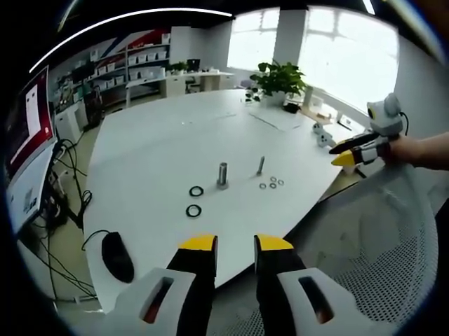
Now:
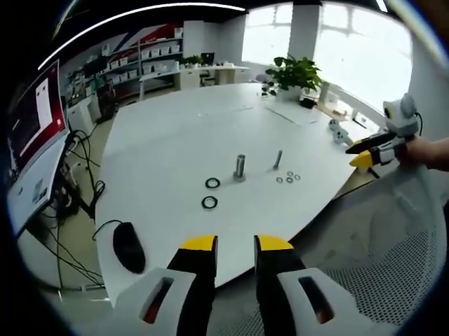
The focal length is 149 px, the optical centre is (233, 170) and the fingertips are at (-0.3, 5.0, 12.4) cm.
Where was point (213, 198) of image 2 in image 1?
[197, 206]
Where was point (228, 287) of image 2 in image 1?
[223, 290]
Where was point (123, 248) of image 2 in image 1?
[112, 257]
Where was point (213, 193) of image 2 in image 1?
[197, 201]
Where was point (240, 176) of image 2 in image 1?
[223, 183]
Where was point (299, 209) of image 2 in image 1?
[283, 214]
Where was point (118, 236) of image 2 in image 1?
[106, 246]
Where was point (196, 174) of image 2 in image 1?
[181, 182]
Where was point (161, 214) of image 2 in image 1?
[146, 223]
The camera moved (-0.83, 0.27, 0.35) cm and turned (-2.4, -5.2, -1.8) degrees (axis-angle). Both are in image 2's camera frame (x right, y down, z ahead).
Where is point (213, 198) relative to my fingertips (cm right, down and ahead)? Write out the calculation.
Same point in image 1: (197, 206)
Lens distortion: small
With the camera's turn undone = (197, 206) rotated by (2.4, 5.2, 1.8) degrees = (210, 198)
Disparity in x = 210 - 213 = -3 px, too small to triangulate
Estimated depth ≈ 32.6 cm
Right of the camera ≈ -4.5 cm
Down from the camera ≈ 6.3 cm
From the fingertips = (right, down, depth) - fingertips = (-4.5, 6.3, 32.6) - (-0.3, 5.0, 12.4) = (-4.2, 1.3, 20.2) cm
Would the fingertips close on that exact spot? no
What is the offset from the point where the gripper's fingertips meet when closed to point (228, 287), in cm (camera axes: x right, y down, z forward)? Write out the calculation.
Same point in image 1: (223, 290)
Lens distortion: too large to triangulate
Estimated depth ≈ 19.7 cm
Right of the camera ≈ -0.9 cm
Down from the camera ≈ 20.2 cm
From the fingertips = (right, down, depth) - fingertips = (-0.9, 20.2, 19.7) - (-0.3, 5.0, 12.4) = (-0.6, 15.2, 7.3) cm
Would the fingertips close on that exact spot? no
